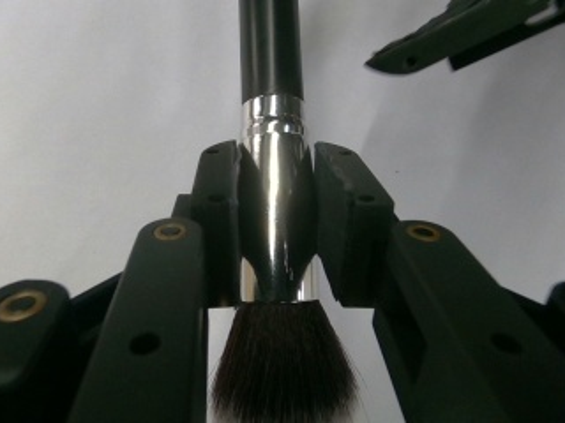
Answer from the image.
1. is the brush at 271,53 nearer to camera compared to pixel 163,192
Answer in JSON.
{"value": true}
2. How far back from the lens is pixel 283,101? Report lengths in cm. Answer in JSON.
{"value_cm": 8.9}
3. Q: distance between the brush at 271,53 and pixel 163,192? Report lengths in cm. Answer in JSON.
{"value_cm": 9.1}
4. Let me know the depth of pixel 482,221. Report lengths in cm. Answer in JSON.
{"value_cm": 17.2}
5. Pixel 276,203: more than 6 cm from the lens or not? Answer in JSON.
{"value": true}
